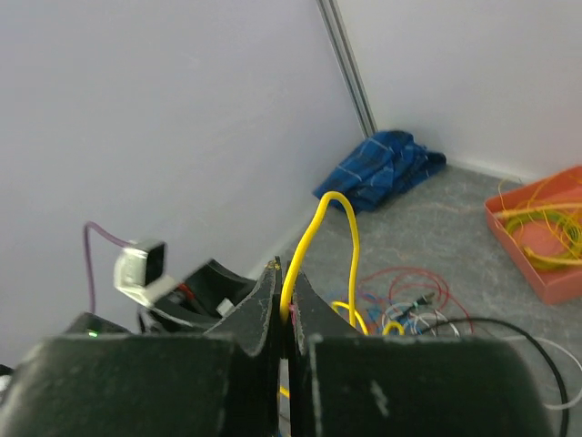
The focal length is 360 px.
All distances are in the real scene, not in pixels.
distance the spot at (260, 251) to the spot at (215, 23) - 53.5 centimetres
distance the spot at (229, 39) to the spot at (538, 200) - 67.0 centimetres
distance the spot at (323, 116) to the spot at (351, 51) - 16.3 centimetres
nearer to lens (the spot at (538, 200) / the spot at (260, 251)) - the spot at (538, 200)
